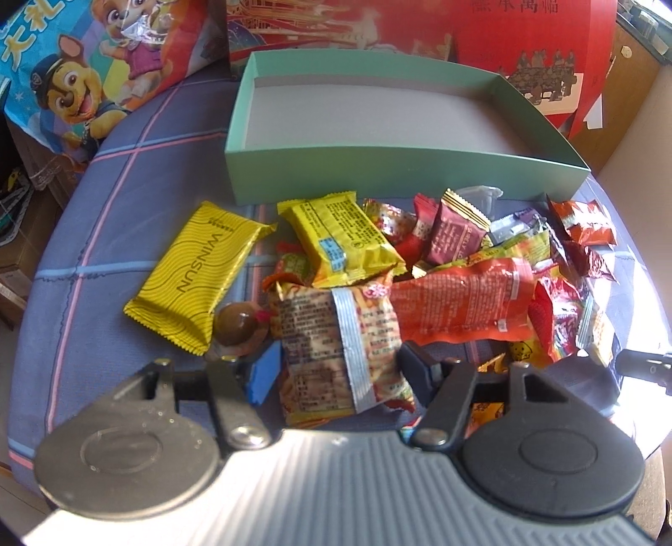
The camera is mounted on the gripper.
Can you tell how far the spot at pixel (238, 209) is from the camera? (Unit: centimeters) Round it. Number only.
25
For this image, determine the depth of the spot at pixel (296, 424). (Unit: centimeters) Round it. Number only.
15
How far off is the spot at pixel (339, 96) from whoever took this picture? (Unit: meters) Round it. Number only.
0.36
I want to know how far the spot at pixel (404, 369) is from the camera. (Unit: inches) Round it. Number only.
5
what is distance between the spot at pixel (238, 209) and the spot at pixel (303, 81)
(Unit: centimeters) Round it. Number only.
24
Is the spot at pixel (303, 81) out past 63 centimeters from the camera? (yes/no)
no
